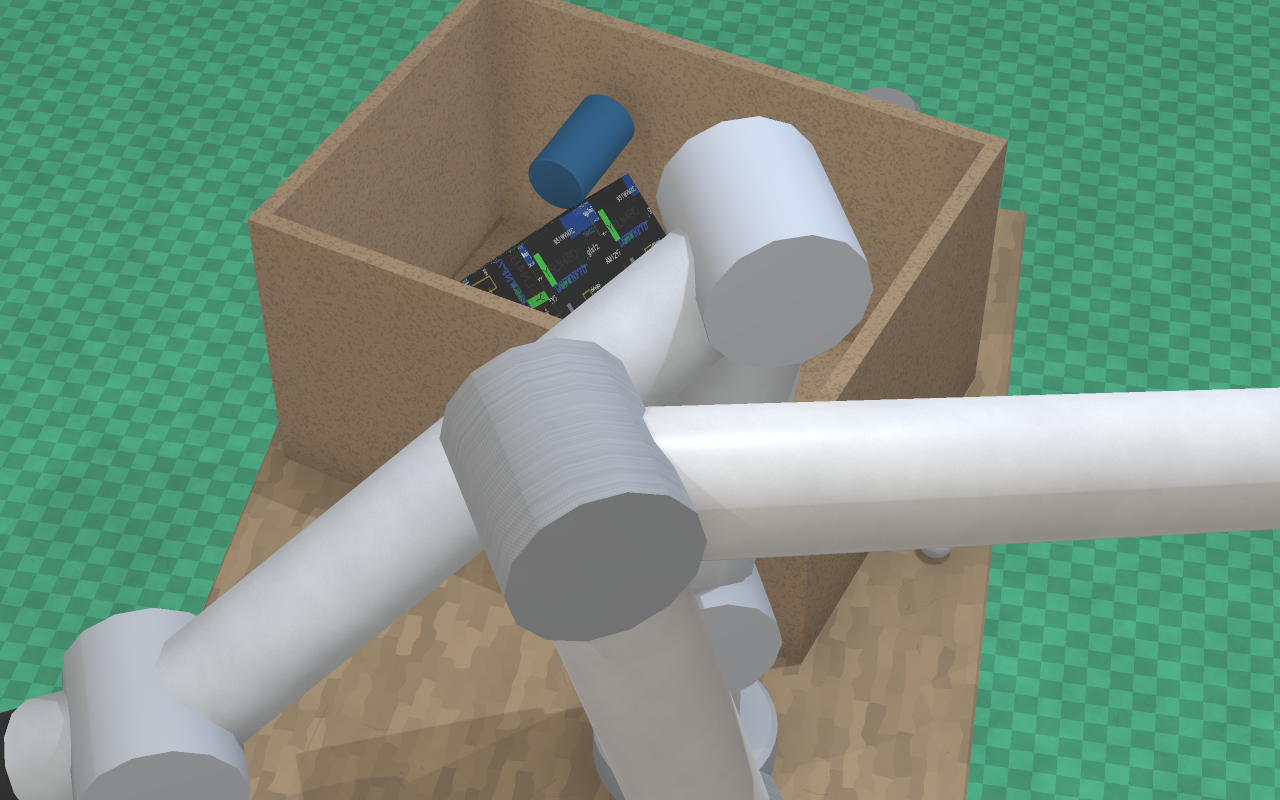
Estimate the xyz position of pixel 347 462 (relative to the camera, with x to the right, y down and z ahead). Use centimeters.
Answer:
(-20.1, 4.3, 164.8)

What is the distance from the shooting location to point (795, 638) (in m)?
1.53

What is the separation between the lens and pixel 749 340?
3.903ft

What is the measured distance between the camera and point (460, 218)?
178.4 cm

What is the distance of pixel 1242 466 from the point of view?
43.29 inches

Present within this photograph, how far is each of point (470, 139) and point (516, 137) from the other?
0.05 meters

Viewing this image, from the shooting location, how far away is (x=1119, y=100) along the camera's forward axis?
3131mm

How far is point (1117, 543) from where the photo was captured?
258.5 centimetres

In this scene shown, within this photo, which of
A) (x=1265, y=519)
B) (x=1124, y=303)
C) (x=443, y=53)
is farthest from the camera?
(x=1124, y=303)

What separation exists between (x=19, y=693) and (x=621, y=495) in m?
1.63

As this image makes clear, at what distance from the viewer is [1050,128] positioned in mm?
3090

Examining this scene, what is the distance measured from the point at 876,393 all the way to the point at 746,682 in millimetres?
216

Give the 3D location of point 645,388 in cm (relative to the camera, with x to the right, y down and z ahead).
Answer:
(0.3, -0.6, 119.1)

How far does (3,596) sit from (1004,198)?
4.276 feet

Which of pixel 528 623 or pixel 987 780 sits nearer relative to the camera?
pixel 528 623

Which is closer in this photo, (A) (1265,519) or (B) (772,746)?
(A) (1265,519)

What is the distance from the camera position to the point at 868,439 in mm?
1035
